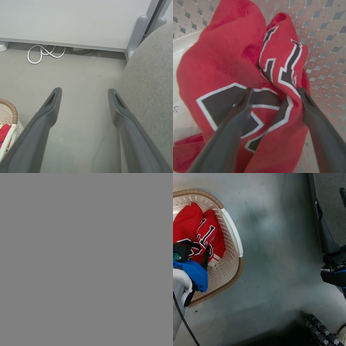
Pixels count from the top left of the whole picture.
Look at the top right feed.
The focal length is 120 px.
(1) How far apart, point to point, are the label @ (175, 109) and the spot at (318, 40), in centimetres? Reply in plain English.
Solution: Going straight from the label @ (175, 109) to the spot at (318, 40) covers 18.2 centimetres.
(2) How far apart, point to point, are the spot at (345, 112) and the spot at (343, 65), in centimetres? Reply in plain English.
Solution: Going straight from the spot at (345, 112) to the spot at (343, 65) covers 4.8 centimetres.
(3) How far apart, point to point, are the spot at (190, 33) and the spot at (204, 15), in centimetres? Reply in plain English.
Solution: Going straight from the spot at (190, 33) to the spot at (204, 15) covers 2.8 centimetres.
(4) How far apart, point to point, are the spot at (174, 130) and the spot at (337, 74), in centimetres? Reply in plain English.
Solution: Going straight from the spot at (174, 130) to the spot at (337, 74) covers 19.7 centimetres.
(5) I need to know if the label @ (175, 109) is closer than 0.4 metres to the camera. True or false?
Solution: true
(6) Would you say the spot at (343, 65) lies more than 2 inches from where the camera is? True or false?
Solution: true
